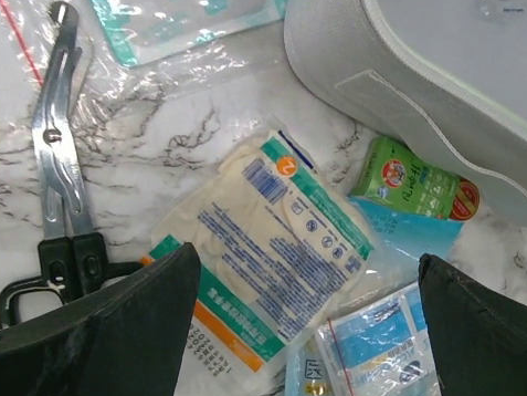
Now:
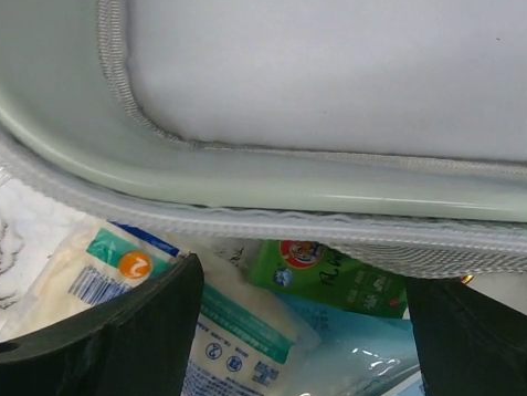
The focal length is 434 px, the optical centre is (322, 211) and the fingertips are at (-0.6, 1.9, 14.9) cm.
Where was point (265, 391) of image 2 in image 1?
[349, 276]
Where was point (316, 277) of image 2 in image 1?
[400, 194]
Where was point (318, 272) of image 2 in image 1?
[401, 191]
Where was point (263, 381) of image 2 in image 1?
[350, 269]
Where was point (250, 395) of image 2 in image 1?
[340, 277]
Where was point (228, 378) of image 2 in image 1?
[331, 262]
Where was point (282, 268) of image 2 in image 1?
[382, 186]
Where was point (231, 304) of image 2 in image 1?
[342, 213]
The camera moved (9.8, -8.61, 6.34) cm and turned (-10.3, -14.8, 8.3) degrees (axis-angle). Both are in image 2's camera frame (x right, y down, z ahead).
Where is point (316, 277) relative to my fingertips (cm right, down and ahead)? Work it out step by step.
In image 1: (400, 194)
Lens distortion: small
Without the rotation = (400, 194) rotated by (10.3, 14.8, -8.3) degrees = (518, 88)
Shift in x = 518 - 316 = 202 px
Pixels from centre = 518 - 322 = 196 px
Depth = (focal length * move right - pixels from centre * move ahead) / shift = (434 * 9.8 - 196 * 6.34) / 202 = (4253.2 - 1242.64) / 202 = 3010.56 / 202 = 14.9 cm
Right of the camera = (x - centre x) * depth / focal length = (316 - 322) * 14.9 / 434 = -0.2 cm
Down from the camera = (y - centre y) * depth / focal length = (277 - 211) * 14.9 / 434 = 2.3 cm
Offset = (right, down, depth) - fingertips = (-0.2, 2.3, 14.9) - (-0.6, 1.9, 14.9) = (0.4, 0.4, 0.0) cm
Between the fingers? yes
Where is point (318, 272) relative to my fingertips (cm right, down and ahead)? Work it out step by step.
In image 1: (401, 191)
Lens distortion: small
Without the rotation = (401, 191) rotated by (10.3, 14.8, -8.3) degrees = (519, 84)
Shift in x = 519 - 318 = 201 px
Pixels from centre = 519 - 322 = 197 px
Depth = (focal length * move right - pixels from centre * move ahead) / shift = (434 * 9.8 - 197 * 6.34) / 201 = (4253.2 - 1248.98) / 201 = 3004.22 / 201 = 14.9 cm
Right of the camera = (x - centre x) * depth / focal length = (318 - 322) * 14.9 / 434 = -0.1 cm
Down from the camera = (y - centre y) * depth / focal length = (272 - 211) * 14.9 / 434 = 2.1 cm
Offset = (right, down, depth) - fingertips = (-0.1, 2.1, 14.9) - (-0.6, 1.9, 14.9) = (0.5, 0.2, 0.0) cm
Between the fingers? yes
